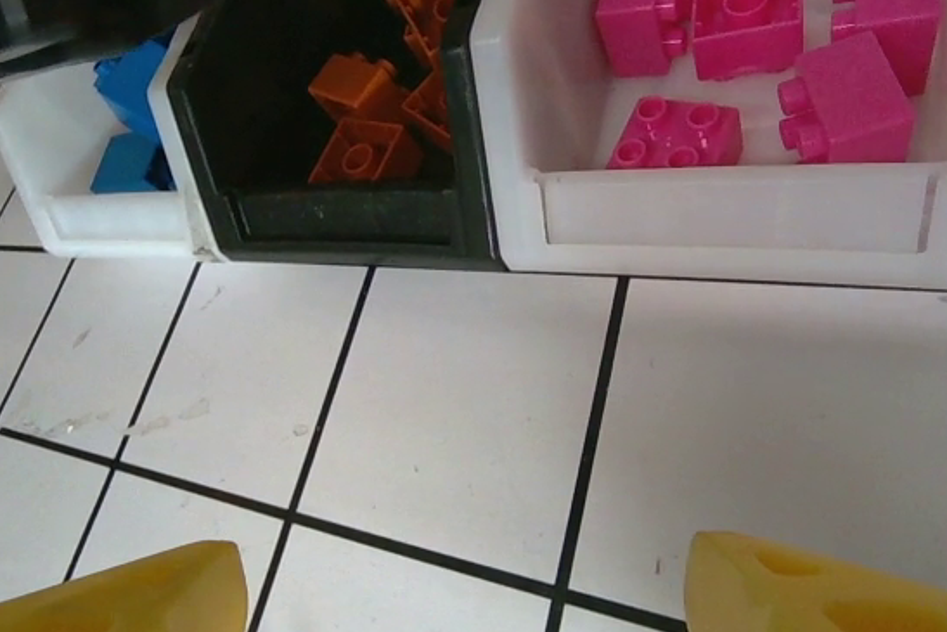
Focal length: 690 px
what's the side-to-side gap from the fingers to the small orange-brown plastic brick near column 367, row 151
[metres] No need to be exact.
Left 0.03 m.
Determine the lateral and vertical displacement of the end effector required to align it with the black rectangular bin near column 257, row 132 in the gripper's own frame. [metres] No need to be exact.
Left 0.08 m / up 0.02 m.
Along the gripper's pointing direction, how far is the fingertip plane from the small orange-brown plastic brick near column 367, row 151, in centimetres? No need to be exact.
20 cm.
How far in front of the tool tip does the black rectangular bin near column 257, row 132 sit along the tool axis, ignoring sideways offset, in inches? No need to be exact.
8 in.
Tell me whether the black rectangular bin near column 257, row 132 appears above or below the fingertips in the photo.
Above.
